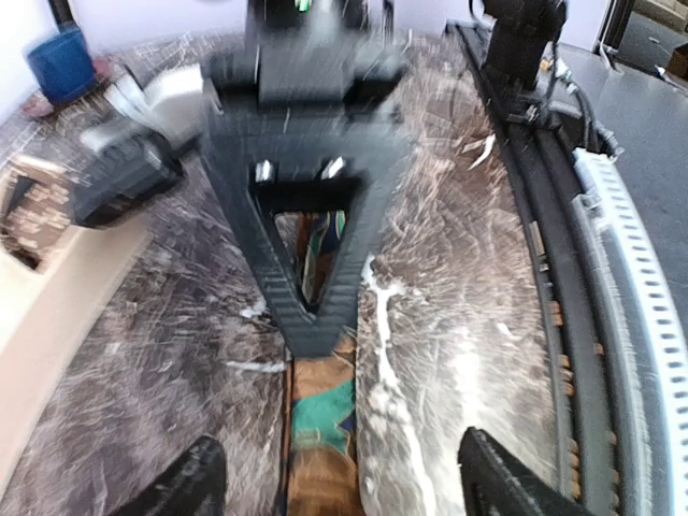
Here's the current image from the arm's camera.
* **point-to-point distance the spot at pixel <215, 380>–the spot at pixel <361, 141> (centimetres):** 15
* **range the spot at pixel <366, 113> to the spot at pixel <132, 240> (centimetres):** 18
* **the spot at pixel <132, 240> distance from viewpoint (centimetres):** 22
